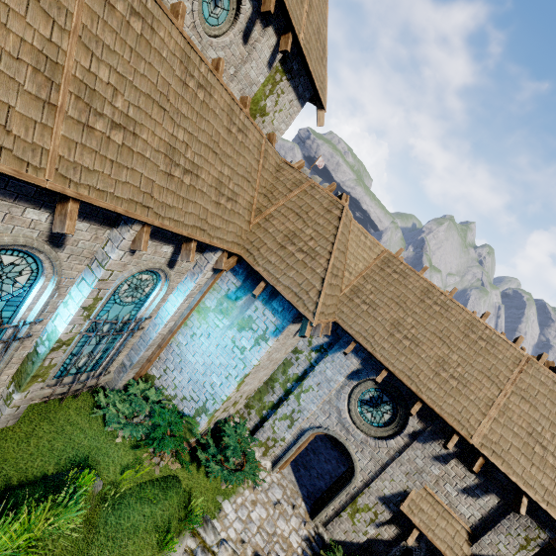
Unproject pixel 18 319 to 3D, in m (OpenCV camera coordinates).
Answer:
(-4.94, 0.78, 5.98)

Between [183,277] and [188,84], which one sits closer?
[188,84]

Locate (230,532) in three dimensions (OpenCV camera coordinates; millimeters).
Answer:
(-1381, 7319, 9038)

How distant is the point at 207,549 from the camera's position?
27.8ft

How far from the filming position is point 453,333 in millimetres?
11028

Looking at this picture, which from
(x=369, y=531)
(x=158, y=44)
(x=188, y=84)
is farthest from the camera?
(x=369, y=531)

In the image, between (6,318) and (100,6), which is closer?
(100,6)

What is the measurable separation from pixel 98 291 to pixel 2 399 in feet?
11.1

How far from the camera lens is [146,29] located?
5.43 meters

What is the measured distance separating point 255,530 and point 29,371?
787 centimetres

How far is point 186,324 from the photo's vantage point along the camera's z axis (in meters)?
10.4

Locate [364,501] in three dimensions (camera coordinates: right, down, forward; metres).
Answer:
(2.88, 7.44, 10.53)

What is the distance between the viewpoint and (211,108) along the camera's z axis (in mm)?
7355

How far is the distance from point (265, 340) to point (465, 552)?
28.3ft

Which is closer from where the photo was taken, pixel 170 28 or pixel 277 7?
pixel 170 28

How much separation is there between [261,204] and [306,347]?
5.51 meters

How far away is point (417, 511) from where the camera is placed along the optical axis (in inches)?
386

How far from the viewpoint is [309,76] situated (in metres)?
11.4

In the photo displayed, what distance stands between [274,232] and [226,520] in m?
8.65

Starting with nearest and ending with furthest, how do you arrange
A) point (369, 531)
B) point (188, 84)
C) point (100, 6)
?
point (100, 6) → point (188, 84) → point (369, 531)

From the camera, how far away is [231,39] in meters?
8.63

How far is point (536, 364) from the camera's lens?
10570 mm

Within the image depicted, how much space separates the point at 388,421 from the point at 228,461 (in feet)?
18.0
